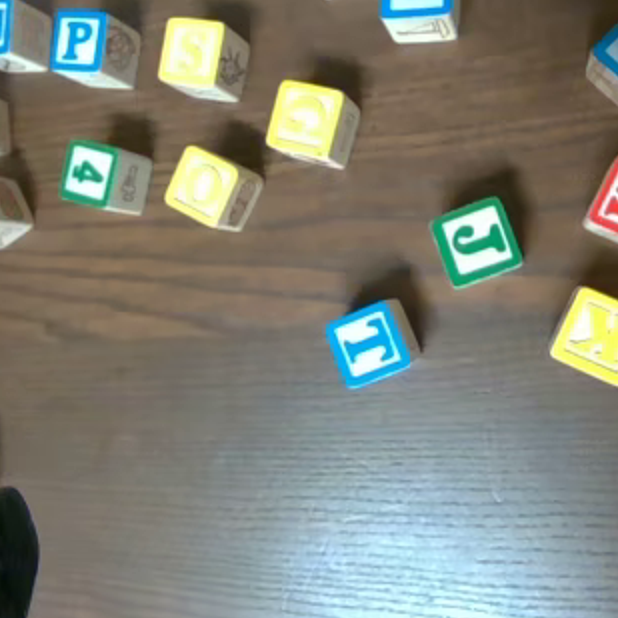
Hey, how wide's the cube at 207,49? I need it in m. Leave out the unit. 0.04
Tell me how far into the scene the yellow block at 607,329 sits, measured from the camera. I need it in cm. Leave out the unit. 25
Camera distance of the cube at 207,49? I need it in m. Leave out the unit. 0.30
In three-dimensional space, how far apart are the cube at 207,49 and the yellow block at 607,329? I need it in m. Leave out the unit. 0.21
